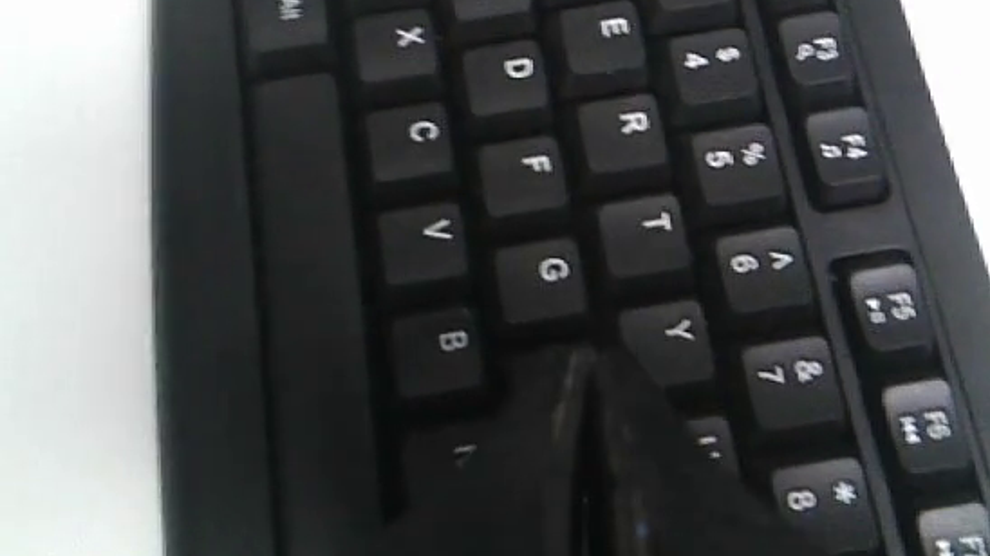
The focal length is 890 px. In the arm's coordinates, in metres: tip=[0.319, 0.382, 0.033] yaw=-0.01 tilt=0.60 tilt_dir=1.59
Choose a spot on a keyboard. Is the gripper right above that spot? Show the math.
Keyboard: at (526, 85)
Going straight down, the gripper lands at: (585, 458)
Gap right in the image ≈ -0.012 m
Gap up in the image ≈ 0.066 m
Image right, in the arm's axes = (cos(yaw), sin(yaw)) = (cos(-0.01), sin(-0.01)) = (1.000, -0.010)
Image up, in the arm's axes = (-sin(yaw), cos(yaw)) = (0.010, 1.000)
Move = gap right × image right + gap up × image up = -0.012 × (1.000, -0.010) + 0.066 × (0.010, 1.000) = (-0.011, 0.066) m
Target = tip + move = (0.319, 0.382) + (-0.011, 0.066) = (0.308, 0.448) m
Length of the move = √((-0.011)² + 0.066²) = 0.067 m
Lined up (within 0.02 m)? 0.067 ≥ 0.02, so no
